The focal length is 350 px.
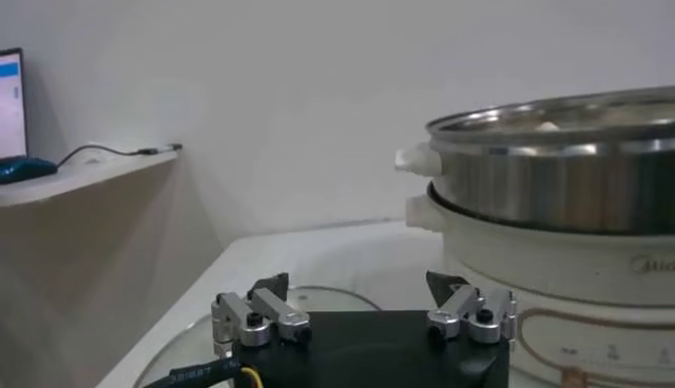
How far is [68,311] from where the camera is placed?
0.865m

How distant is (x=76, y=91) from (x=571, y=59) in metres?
0.968

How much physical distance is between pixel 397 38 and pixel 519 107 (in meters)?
0.289

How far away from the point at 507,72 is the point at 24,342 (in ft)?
4.315

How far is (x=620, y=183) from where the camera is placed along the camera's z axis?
0.694 feet

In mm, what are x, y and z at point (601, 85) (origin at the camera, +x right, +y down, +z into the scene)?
(469, -200, 616)

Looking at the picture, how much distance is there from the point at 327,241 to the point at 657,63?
0.663 meters

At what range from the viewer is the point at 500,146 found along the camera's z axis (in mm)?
249

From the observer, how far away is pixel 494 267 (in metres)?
0.284

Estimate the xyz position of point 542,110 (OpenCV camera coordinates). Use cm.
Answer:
(25.0, -10.8, 42.6)

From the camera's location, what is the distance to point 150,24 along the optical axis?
66.6 cm

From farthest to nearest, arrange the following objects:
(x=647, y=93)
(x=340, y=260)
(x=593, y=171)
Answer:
(x=340, y=260)
(x=647, y=93)
(x=593, y=171)

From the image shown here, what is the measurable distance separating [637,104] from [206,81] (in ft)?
2.240

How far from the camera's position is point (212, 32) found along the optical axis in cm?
65.7

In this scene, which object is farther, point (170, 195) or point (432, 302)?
point (170, 195)

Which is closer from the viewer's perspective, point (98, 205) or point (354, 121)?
point (354, 121)

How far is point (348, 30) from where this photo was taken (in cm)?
63.2

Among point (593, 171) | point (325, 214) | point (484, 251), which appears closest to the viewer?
point (593, 171)

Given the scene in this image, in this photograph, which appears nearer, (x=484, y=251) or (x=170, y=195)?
(x=484, y=251)

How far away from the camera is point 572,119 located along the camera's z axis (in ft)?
1.361

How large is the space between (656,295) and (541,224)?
8.1cm

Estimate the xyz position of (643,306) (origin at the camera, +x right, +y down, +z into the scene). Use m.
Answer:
(0.201, 0.072, 0.228)

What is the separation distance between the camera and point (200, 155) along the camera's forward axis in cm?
72.6
